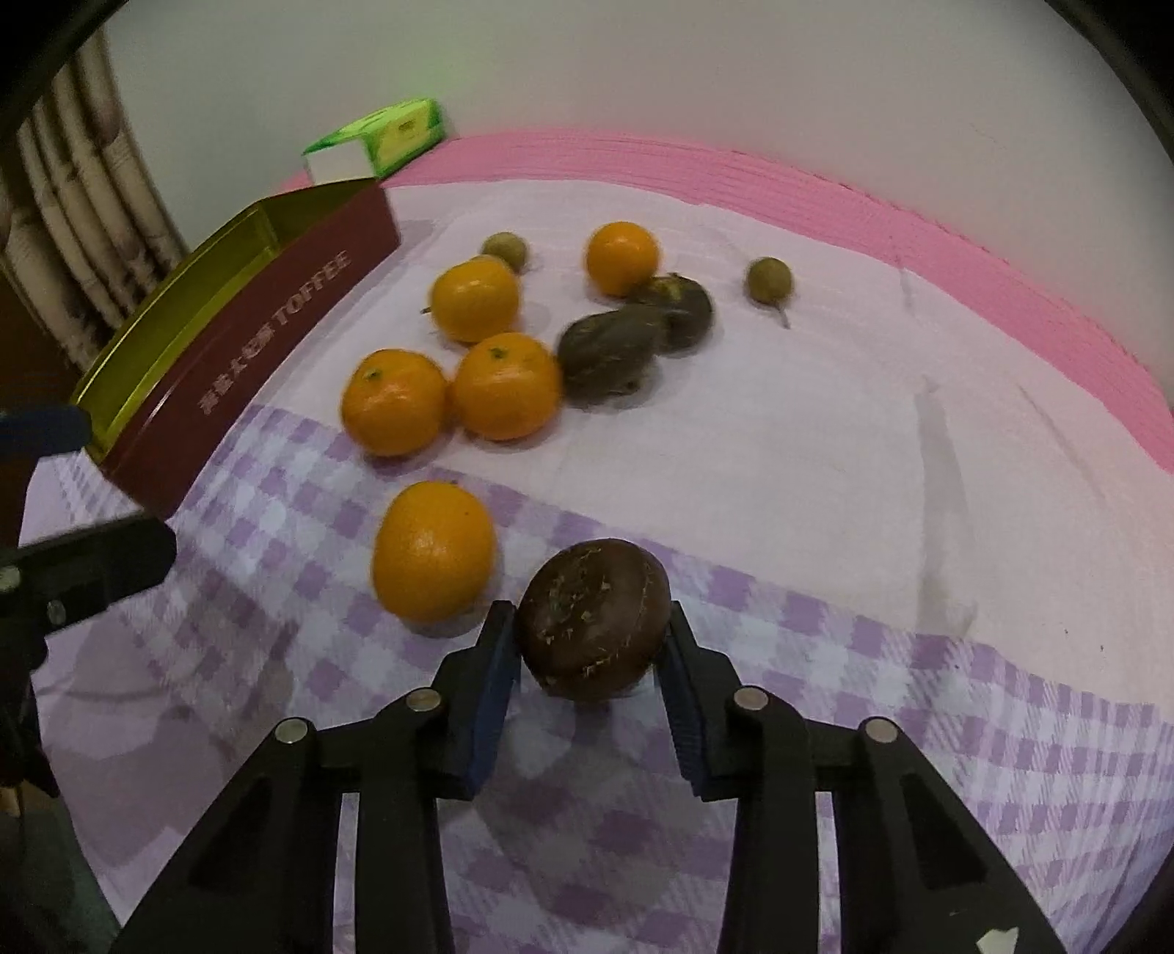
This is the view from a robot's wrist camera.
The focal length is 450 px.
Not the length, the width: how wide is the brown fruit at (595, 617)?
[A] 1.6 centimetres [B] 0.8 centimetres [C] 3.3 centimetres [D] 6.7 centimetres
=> [C]
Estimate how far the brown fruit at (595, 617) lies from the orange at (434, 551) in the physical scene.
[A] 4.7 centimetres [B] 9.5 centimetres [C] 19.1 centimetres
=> [A]
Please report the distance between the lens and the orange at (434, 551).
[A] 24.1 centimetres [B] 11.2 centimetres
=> [B]
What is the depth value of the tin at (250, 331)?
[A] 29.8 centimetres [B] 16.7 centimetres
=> [B]
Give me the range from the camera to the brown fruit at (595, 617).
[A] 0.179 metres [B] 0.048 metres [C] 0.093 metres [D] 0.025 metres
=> [C]
